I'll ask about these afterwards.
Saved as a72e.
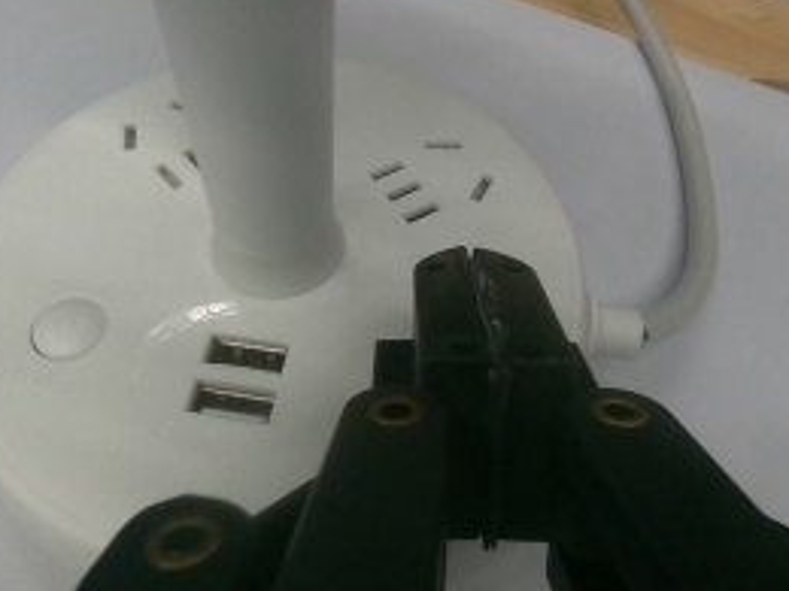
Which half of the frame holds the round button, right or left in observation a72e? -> left
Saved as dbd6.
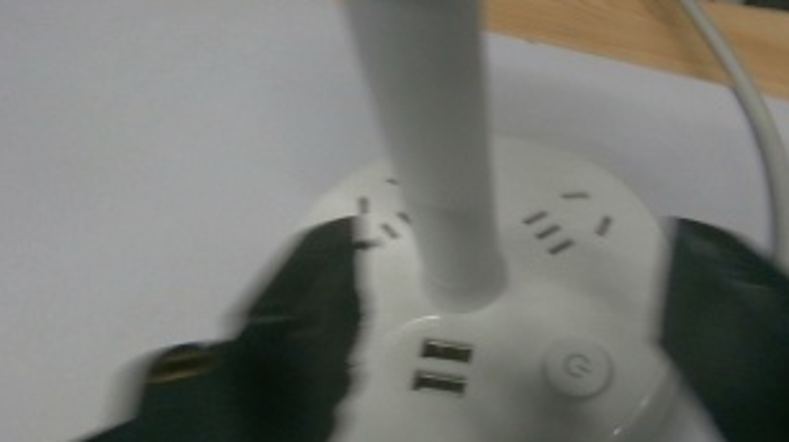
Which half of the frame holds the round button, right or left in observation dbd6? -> right
